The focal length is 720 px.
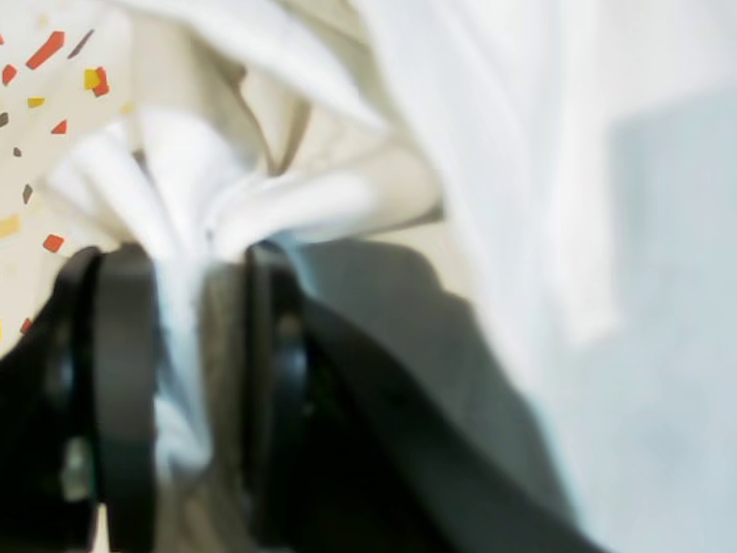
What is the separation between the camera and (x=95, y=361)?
0.084 m

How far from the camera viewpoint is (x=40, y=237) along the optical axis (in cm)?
26.2

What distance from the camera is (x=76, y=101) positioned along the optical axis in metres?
0.272

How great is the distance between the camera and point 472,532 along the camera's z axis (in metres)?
0.064

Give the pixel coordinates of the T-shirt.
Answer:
(534, 95)

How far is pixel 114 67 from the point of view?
0.271 meters

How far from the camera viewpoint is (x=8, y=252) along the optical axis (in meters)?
0.265

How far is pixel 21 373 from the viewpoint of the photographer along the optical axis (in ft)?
0.256
